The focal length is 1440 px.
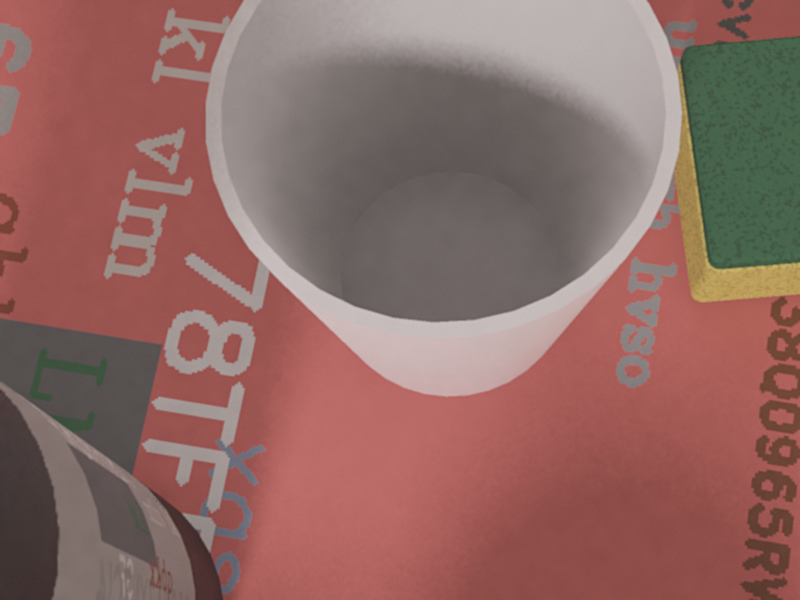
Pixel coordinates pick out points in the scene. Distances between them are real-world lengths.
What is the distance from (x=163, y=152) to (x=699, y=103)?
0.146 meters

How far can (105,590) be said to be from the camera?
0.798 feet

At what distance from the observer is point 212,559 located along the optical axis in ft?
1.194

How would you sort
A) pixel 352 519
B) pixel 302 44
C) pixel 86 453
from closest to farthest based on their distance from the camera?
pixel 86 453
pixel 302 44
pixel 352 519

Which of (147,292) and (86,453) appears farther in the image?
(147,292)

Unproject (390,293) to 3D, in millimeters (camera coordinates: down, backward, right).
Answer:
(-2, -378, -2)

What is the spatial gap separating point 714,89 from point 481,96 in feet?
0.192

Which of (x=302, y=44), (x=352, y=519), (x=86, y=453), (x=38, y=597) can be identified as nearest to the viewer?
(x=38, y=597)

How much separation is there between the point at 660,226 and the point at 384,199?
0.243ft

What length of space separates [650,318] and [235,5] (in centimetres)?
14.7

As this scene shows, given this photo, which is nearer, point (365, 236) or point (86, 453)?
point (86, 453)

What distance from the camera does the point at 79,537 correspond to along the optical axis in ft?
0.749

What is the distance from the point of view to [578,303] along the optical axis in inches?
10.89

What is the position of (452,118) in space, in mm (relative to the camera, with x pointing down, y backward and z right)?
(-46, -361, 13)

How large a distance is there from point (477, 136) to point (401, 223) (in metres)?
0.033

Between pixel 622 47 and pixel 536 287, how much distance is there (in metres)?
0.098

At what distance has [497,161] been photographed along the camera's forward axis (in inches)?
14.77

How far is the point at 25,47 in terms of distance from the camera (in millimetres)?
408

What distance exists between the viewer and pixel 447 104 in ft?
1.164

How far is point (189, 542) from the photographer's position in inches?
13.25

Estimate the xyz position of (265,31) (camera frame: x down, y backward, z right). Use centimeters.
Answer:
(-5.4, -29.1, -2.7)

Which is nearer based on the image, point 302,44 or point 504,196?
point 302,44

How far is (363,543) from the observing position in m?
0.364
